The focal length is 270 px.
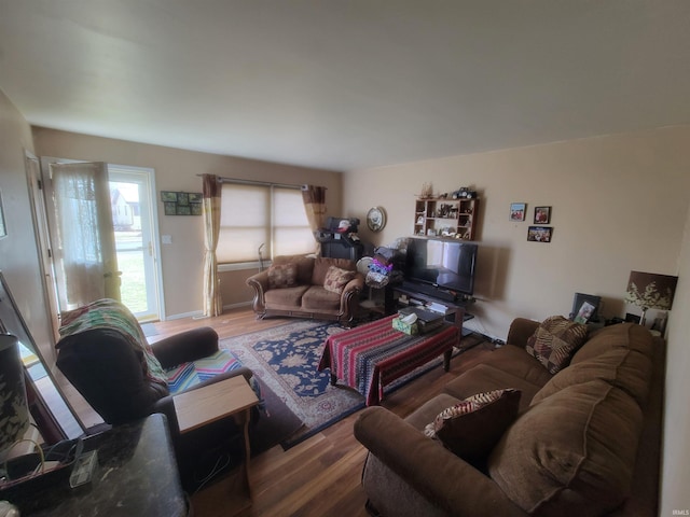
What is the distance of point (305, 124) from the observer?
246 cm

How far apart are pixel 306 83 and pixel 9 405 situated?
73.7 inches

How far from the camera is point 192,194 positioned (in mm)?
3801

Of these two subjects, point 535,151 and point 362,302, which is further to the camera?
point 362,302

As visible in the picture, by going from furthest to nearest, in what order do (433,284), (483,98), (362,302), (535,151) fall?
(362,302) > (433,284) > (535,151) > (483,98)

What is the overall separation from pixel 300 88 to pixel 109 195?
2.60 m

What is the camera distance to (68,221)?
2.85 meters

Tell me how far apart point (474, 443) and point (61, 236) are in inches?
159

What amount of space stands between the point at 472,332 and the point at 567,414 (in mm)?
2839

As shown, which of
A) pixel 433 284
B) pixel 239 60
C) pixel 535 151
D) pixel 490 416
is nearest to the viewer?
pixel 490 416

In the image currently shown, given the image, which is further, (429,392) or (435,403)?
(429,392)

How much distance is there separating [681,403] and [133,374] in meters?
2.08

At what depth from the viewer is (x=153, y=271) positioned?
3.75 metres

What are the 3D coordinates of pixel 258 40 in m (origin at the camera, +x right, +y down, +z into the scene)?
(-0.40, -1.01, 1.27)

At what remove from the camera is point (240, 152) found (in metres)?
3.73

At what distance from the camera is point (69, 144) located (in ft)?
9.86

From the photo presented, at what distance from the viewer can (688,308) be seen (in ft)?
4.34

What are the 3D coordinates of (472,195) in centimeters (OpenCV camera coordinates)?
(157, -78, 336)

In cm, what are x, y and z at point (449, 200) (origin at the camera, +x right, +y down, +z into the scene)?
(138, -76, 361)

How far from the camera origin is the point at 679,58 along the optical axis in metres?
1.25

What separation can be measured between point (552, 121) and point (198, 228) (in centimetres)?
421

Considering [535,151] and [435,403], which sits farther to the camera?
[535,151]

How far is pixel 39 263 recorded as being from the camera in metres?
2.43
